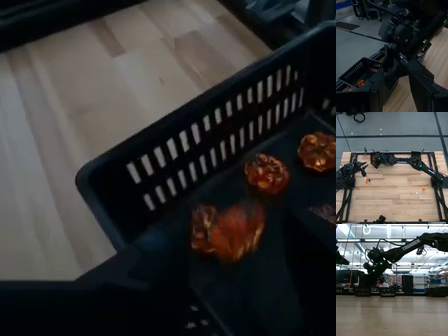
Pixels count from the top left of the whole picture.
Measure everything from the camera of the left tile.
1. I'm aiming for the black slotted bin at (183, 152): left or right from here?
Left.
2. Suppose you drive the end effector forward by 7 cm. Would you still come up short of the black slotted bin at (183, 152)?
No.
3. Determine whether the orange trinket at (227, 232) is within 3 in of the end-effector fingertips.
Yes.
